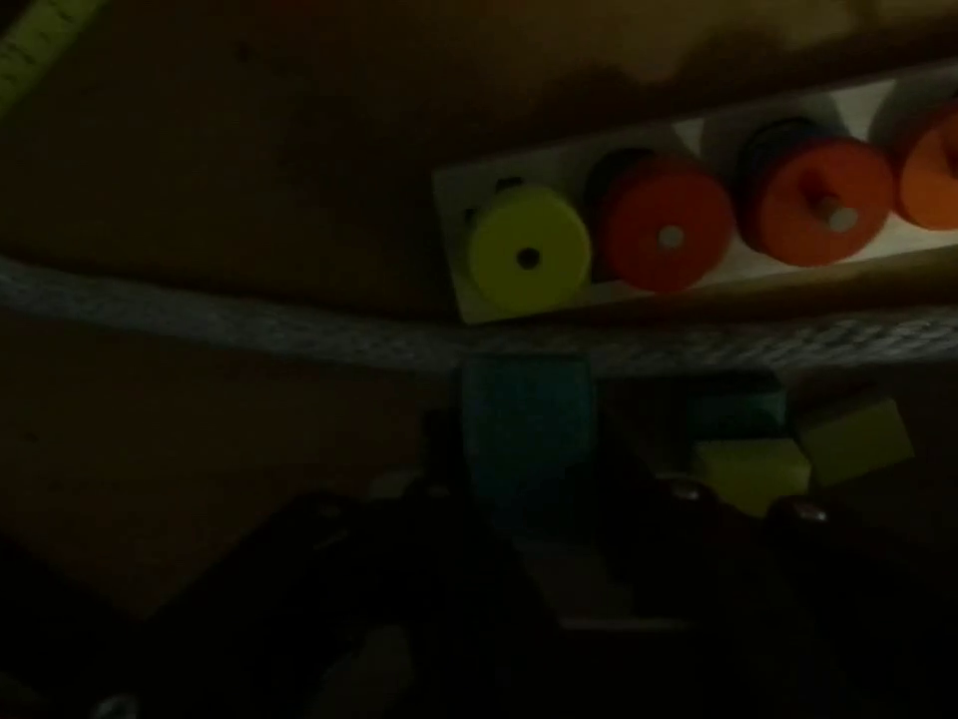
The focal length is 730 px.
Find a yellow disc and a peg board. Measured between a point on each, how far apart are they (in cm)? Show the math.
Yellow disc: at (527, 241), depth ~ 21.9 cm
Peg board: at (864, 108), depth ~ 21.1 cm
Gap across the image ~ 10.3 cm
Depth gap = 21.9 - 21.1 = 0.8 cm
Total distance = sqrt(gap across the image**2 + depth gap**2) = sqrt(10.3**2 + 0.8**2) = 10.3 cm
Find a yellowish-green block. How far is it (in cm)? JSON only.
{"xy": [855, 440], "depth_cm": 26.5}
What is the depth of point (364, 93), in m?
0.235
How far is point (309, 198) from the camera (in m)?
0.253
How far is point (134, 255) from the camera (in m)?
0.270
